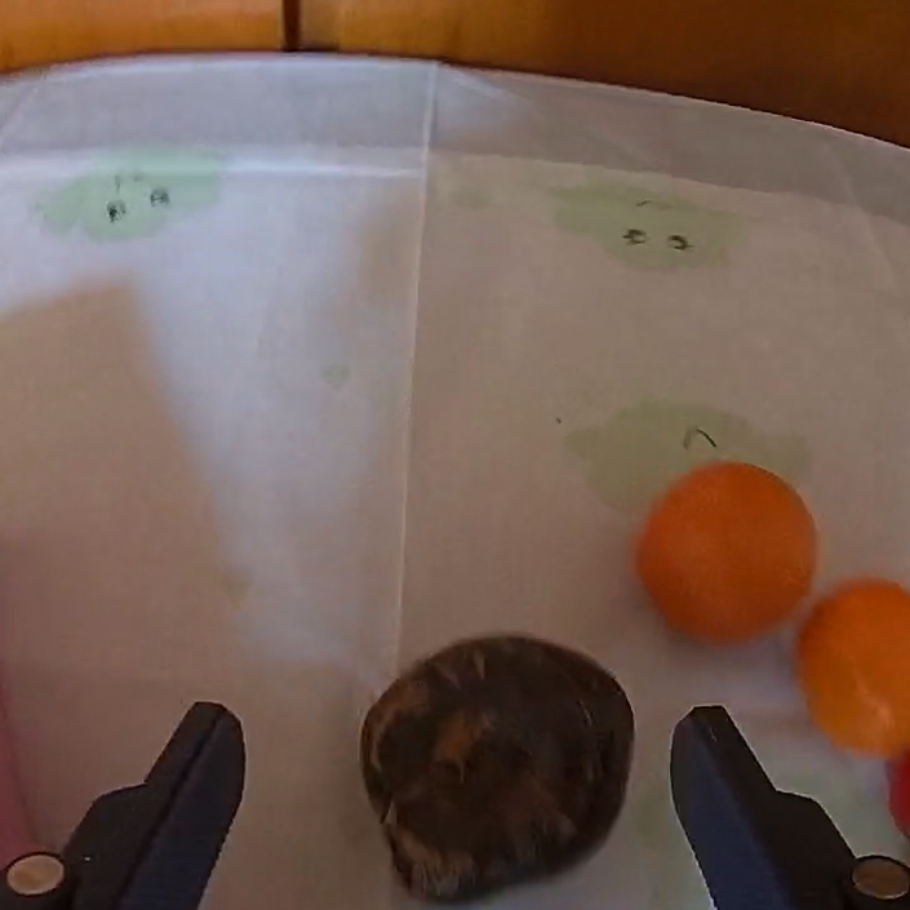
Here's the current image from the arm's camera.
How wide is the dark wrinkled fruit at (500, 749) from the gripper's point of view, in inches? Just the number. 1.8
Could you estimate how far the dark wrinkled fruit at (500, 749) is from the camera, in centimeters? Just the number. 12.6
